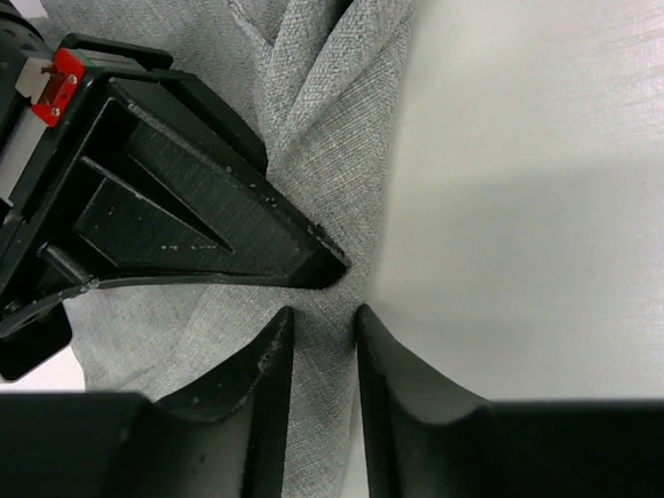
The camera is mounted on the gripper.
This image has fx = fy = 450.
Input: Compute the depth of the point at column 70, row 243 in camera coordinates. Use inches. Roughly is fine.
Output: ~5 in
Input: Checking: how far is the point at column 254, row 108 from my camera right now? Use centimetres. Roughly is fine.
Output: ~15 cm
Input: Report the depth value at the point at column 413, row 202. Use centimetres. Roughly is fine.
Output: ~14 cm
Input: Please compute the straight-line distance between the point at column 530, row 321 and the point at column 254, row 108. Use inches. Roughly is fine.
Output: ~4 in
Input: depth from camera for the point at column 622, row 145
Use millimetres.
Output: ~104 mm
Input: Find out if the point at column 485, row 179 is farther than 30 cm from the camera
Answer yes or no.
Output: no
